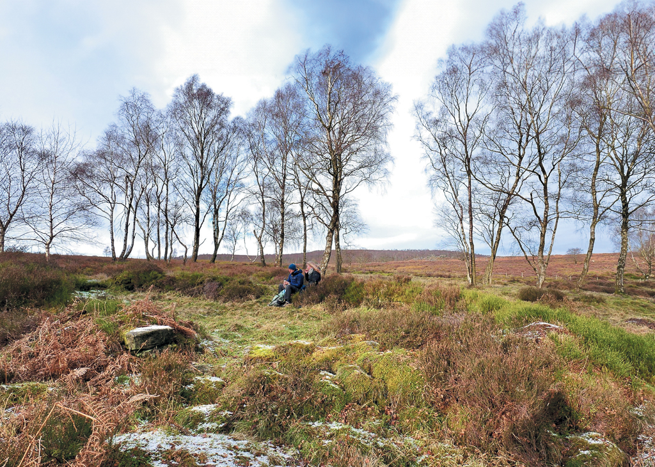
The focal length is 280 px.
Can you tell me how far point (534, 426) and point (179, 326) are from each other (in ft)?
17.1

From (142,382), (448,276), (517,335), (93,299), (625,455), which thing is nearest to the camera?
(625,455)

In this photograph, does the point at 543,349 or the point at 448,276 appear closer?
the point at 543,349

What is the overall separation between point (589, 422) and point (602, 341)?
8.41 ft

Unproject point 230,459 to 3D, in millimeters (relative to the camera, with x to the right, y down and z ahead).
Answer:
(-786, 1832, 2266)

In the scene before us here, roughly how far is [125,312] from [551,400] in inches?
257

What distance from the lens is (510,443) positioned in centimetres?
250

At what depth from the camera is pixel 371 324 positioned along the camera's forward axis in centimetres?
561

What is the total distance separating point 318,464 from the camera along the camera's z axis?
92.0 inches

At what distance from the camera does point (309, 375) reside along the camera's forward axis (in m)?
3.47

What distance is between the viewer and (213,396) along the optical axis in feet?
10.8

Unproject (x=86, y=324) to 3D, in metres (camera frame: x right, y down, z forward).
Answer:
(-3.91, 1.48, 4.54)

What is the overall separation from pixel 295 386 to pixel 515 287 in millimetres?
16965

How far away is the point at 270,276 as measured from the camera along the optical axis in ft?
52.7

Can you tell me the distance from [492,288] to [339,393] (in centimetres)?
1342

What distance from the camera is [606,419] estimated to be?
2.75 metres

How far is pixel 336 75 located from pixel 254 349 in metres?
13.4

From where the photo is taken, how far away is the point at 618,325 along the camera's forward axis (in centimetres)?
758

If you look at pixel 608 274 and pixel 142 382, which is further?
pixel 608 274

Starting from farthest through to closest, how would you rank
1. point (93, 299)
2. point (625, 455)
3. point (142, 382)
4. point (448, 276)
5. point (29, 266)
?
point (448, 276) → point (29, 266) → point (93, 299) → point (142, 382) → point (625, 455)

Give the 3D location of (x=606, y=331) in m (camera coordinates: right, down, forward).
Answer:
(4.85, 1.70, 4.86)

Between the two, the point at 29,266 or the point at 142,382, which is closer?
the point at 142,382

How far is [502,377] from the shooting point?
3.06 m
